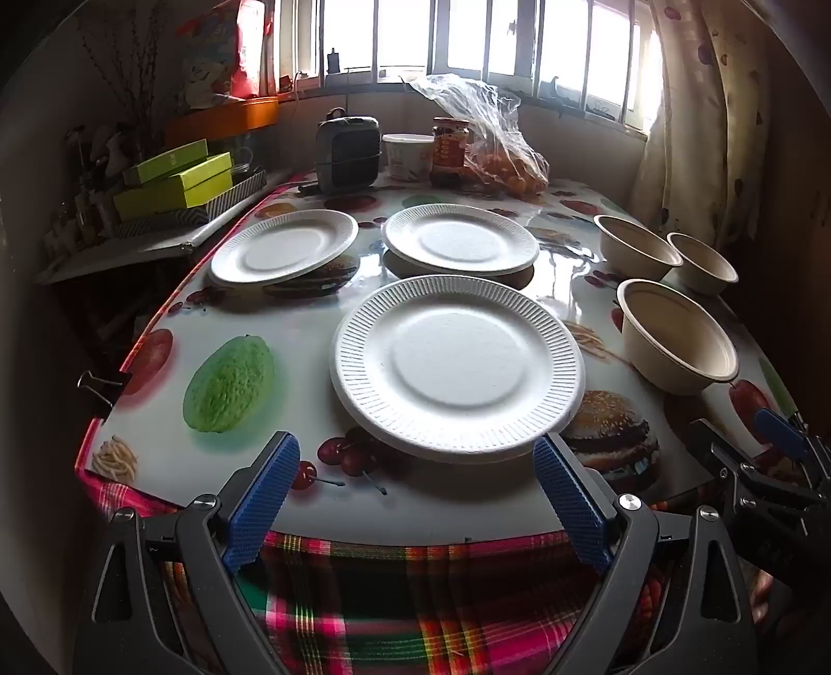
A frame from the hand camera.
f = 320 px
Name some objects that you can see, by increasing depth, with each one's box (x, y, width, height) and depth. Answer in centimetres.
1. white paper plate: [330, 275, 254, 188], 21.3 cm
2. beige paper bowl: [594, 215, 89, 66], 27.7 cm
3. white paper plate: [210, 210, 148, 75], 33.1 cm
4. white paper plate: [382, 204, 157, 71], 35.2 cm
5. green box: [114, 153, 119, 68], 42.8 cm
6. black speaker: [316, 116, 65, 78], 44.0 cm
7. glass jar: [430, 117, 40, 71], 46.6 cm
8. orange box: [165, 97, 113, 50], 48.5 cm
9. clear plastic bag: [411, 74, 137, 123], 51.5 cm
10. white plastic tub: [382, 134, 51, 48], 52.6 cm

